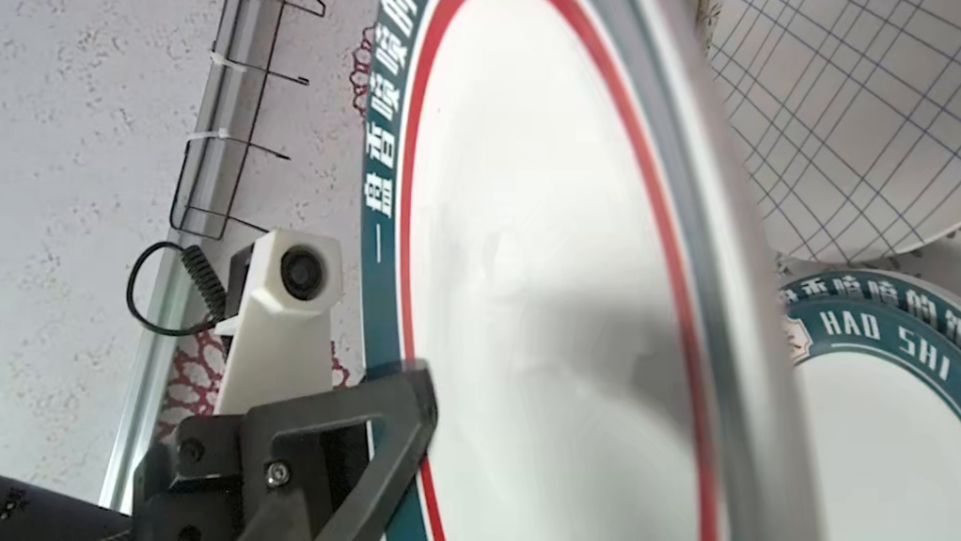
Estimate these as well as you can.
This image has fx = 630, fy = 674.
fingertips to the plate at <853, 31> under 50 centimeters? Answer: Yes
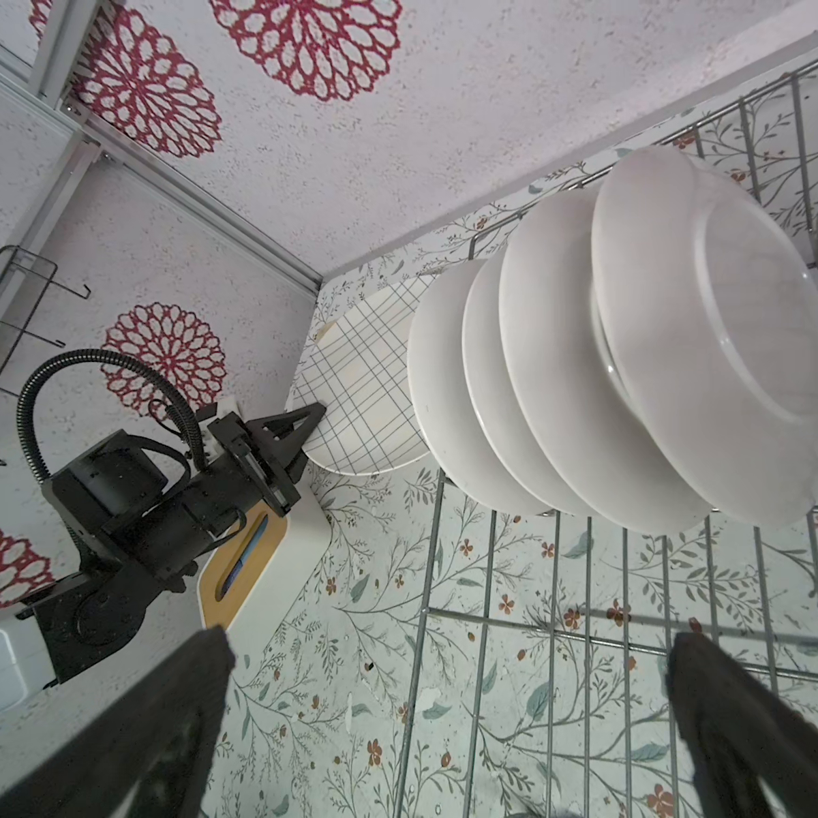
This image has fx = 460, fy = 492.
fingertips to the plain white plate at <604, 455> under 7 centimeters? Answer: No
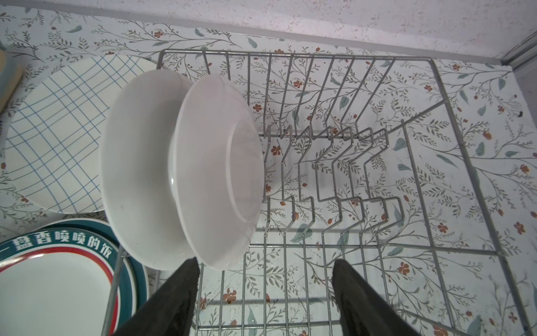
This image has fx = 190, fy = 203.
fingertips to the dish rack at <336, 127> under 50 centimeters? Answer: Yes
